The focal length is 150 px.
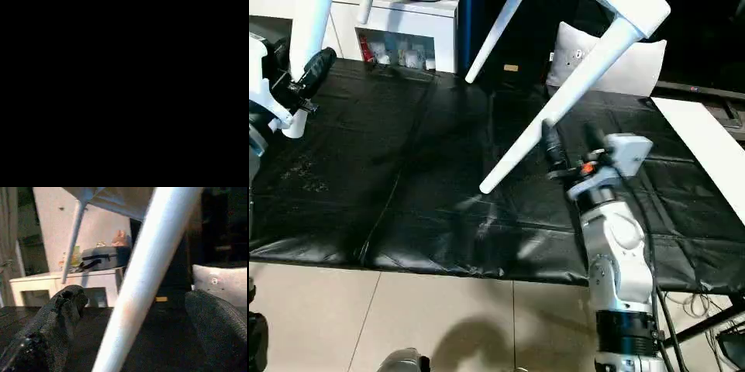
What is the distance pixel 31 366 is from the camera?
58mm

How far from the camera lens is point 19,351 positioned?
0.056 m

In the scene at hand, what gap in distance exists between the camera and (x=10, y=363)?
0.174 feet

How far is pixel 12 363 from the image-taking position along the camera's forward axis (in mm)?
53
